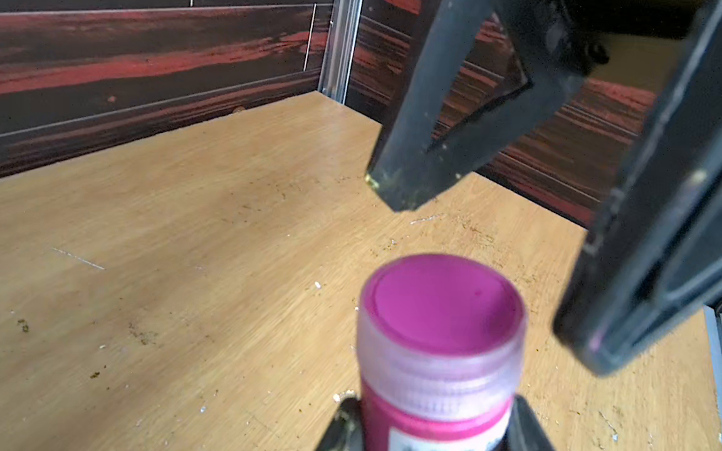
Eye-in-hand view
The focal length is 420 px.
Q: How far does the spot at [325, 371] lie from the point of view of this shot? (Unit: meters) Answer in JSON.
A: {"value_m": 0.356}
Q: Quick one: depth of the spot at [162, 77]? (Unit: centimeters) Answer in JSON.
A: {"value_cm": 53.6}
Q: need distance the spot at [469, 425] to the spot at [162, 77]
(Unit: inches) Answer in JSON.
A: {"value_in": 22.2}
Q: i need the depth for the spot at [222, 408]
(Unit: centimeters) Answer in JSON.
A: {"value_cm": 32.3}
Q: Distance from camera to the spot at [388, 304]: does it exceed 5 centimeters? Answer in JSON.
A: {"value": true}
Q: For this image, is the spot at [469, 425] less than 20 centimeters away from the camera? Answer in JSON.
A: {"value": true}
